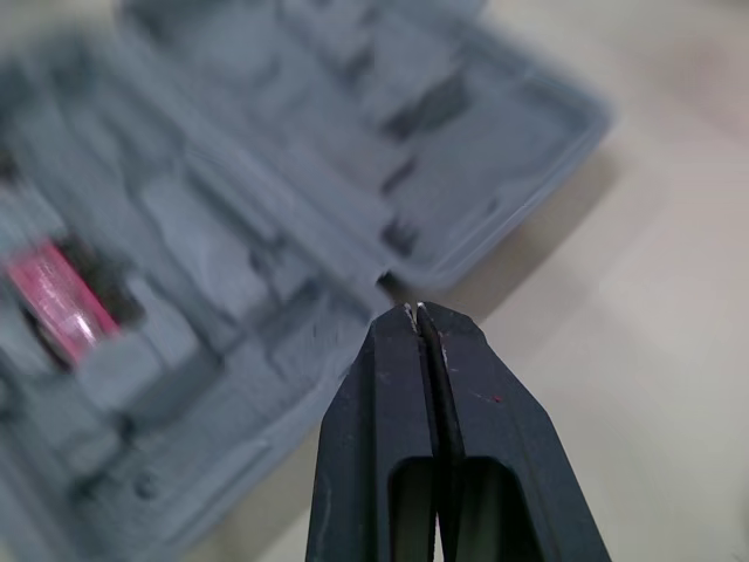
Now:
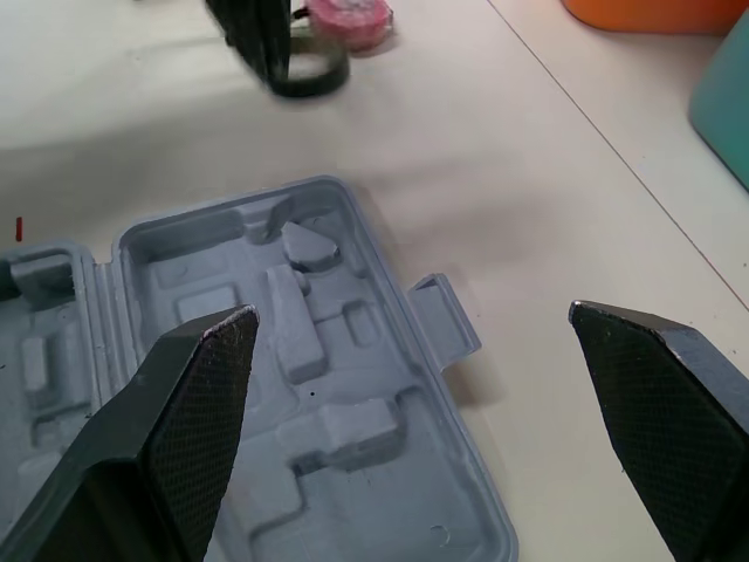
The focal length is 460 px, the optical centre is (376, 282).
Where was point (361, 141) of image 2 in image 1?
out of view
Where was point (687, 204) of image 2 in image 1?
out of view
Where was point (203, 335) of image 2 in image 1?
on the gripper
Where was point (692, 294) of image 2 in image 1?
[578, 18]
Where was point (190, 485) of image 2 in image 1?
on the gripper
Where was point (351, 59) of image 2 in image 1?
out of view
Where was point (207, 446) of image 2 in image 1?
on the gripper
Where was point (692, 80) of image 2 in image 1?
out of view
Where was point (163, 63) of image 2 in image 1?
out of view
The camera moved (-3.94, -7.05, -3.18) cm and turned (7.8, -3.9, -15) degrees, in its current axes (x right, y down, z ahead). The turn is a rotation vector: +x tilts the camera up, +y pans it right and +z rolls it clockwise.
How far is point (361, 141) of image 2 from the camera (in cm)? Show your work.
Same point in image 1: out of view, so can't triangulate
Depth ≈ 28.4 cm
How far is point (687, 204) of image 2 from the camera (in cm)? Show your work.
Same point in image 1: out of view, so can't triangulate
Depth ≈ 28.5 cm
